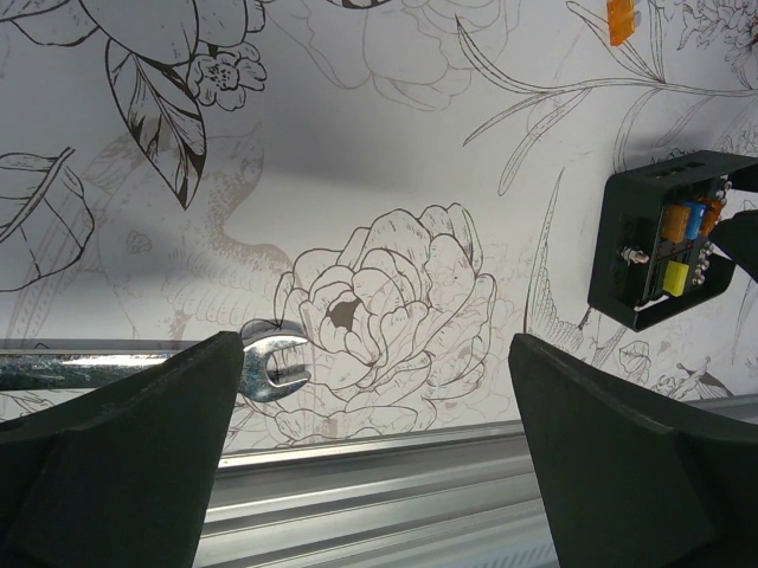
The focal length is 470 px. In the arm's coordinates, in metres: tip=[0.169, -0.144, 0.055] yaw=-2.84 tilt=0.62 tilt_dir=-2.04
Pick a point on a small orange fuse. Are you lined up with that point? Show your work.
Small orange fuse: pixel (622, 18)
Spot straight below the gripper: (307, 280)
Gap right in the picture: about 0.154 m
Gap up in the picture: about 0.100 m
Picture right, in the arm's axes = (cos(yaw), sin(yaw)) = (cos(-2.84), sin(-2.84)) = (-0.955, -0.297)
Picture up, in the arm's axes = (-sin(yaw), cos(yaw)) = (0.297, -0.955)
Move = gap right * picture right + gap up * picture up = 0.154 * (-0.955, -0.297) + 0.100 * (0.297, -0.955) = (-0.117, -0.141) m
Target = tip + move = (0.169, -0.144) + (-0.117, -0.141) = (0.052, -0.285) m
Distance to move = sqrt((-0.117)^2 + (-0.141)^2) = 0.183 m
Lined up (within 0.02 m)? 0.183 >= 0.02, so no
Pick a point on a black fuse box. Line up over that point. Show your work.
Black fuse box: pixel (651, 275)
Spot straight below the gripper: (307, 280)
Gap right in the picture: about 0.186 m
Gap up in the picture: about -0.024 m
Picture right, in the arm's axes = (cos(yaw), sin(yaw)) = (cos(-2.84), sin(-2.84)) = (-0.955, -0.297)
Picture up, in the arm's axes = (-sin(yaw), cos(yaw)) = (0.297, -0.955)
Move = gap right * picture right + gap up * picture up = 0.186 * (-0.955, -0.297) + (-0.024) * (0.297, -0.955) = (-0.185, -0.032) m
Target = tip + move = (0.169, -0.144) + (-0.185, -0.032) = (-0.016, -0.176) m
Distance to move = sqrt((-0.185)^2 + (-0.032)^2) = 0.188 m
Lined up before moving (within 0.02 m)? 0.188 >= 0.02, so no
